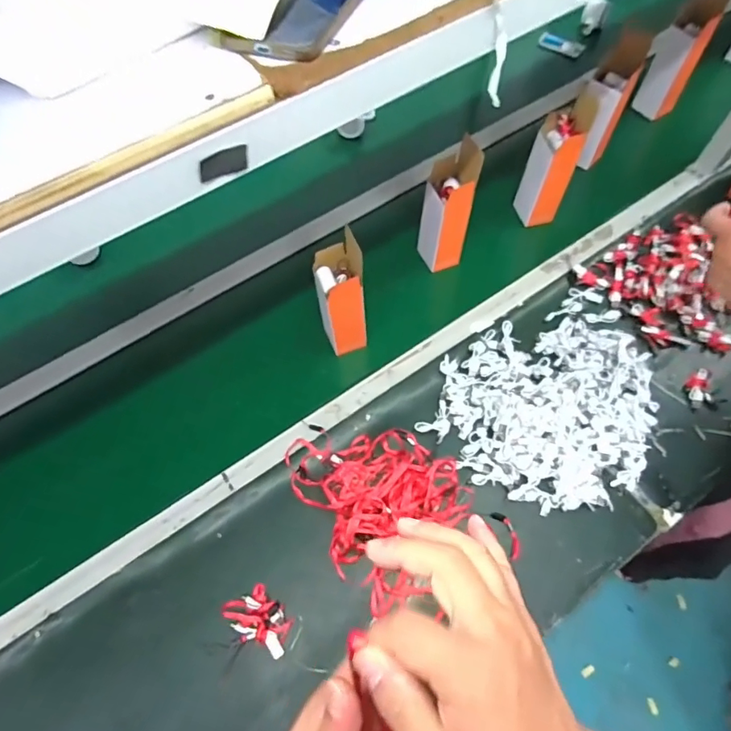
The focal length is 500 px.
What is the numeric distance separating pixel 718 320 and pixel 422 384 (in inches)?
21.46

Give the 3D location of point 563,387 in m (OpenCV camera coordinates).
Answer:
(0.308, 0.034, 0.773)

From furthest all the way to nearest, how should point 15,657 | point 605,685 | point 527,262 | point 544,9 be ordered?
1. point 605,685
2. point 527,262
3. point 15,657
4. point 544,9

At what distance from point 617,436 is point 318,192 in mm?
801

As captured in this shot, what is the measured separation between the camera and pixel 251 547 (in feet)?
2.35

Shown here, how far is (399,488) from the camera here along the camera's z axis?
0.72 meters

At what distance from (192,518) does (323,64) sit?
0.64 metres

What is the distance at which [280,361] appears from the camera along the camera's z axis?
0.90 metres

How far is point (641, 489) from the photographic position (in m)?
0.73

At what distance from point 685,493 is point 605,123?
0.67m

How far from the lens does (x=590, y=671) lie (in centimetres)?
128.6

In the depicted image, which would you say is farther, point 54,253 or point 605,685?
point 605,685

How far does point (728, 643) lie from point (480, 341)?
1200 mm

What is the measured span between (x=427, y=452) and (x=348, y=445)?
125 millimetres

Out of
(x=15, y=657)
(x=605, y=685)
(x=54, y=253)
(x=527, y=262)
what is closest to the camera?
(x=54, y=253)

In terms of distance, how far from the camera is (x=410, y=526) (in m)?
0.30

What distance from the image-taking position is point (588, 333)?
2.771 feet

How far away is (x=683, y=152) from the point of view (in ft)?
4.22

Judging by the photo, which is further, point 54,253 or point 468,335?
point 468,335

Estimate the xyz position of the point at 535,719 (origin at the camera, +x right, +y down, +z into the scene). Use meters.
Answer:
(0.081, 0.168, 0.236)

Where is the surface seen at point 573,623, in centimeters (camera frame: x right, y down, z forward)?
(55.6, 69.0, 132.9)

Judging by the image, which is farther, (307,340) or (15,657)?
(307,340)

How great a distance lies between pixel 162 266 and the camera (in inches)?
39.17
